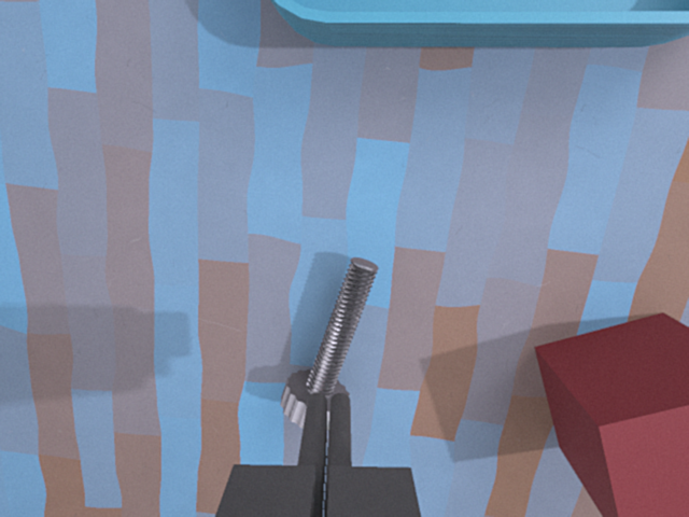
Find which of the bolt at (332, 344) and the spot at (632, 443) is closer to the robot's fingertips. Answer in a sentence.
It's the bolt at (332, 344).
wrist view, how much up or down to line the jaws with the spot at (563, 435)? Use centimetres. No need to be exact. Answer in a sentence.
Move 5 cm down.
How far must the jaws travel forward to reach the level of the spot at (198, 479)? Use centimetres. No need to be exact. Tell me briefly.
Still 8 cm.
